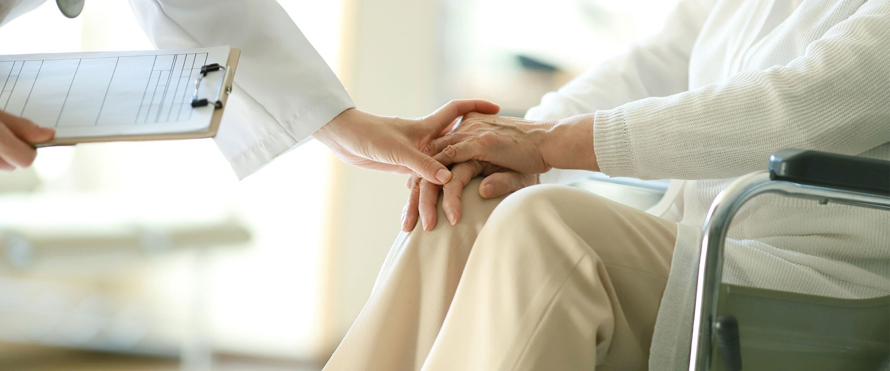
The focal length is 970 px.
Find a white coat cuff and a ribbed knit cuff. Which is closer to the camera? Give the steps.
White coat cuff: at (289, 133), depth ≈ 106.0 cm
Ribbed knit cuff: at (613, 143), depth ≈ 92.3 cm
Comparison: 92.3 < 106.0
Closer to the camera: ribbed knit cuff
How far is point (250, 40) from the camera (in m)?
1.051
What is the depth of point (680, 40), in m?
1.256
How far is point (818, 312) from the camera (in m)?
0.779
